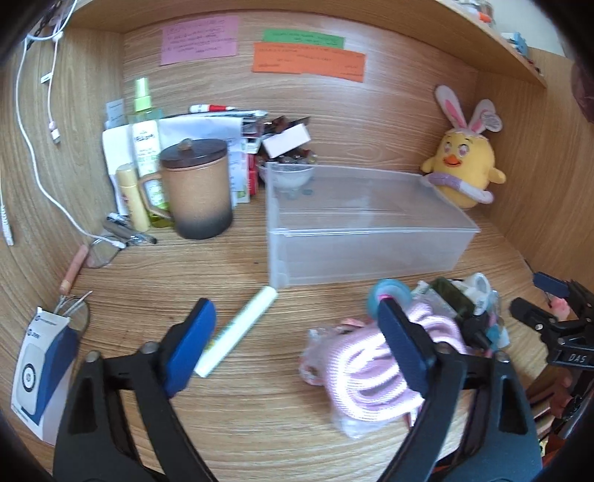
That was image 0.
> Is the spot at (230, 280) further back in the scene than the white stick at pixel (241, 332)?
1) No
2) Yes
2
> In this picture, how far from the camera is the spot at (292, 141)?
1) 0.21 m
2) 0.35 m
2
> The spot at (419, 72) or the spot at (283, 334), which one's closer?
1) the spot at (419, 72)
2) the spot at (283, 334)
2
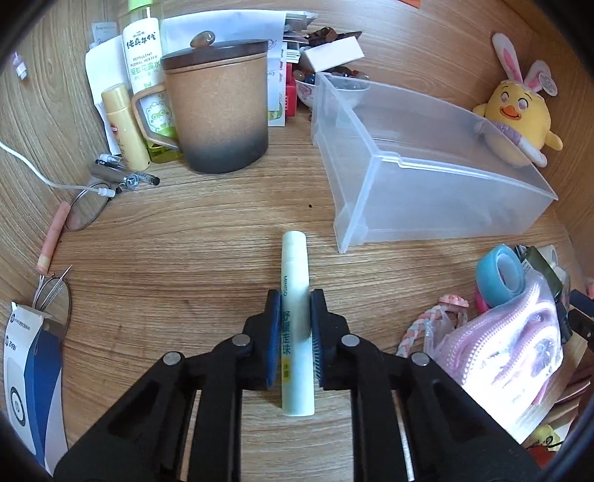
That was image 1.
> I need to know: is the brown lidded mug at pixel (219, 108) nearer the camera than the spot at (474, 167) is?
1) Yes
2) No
1
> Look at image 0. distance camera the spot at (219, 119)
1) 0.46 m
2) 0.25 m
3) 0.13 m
2
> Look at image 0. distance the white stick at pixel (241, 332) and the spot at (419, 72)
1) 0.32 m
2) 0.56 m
2
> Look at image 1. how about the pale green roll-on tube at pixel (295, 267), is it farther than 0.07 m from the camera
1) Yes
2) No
1
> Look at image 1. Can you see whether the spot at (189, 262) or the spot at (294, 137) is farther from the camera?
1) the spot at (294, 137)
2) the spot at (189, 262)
1
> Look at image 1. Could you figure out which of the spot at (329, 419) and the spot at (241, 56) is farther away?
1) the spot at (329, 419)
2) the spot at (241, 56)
2
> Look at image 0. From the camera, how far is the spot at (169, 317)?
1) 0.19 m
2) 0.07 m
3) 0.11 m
1
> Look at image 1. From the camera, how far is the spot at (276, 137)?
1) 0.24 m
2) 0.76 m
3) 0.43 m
1
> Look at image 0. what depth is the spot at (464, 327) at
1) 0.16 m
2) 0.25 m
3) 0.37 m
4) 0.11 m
1
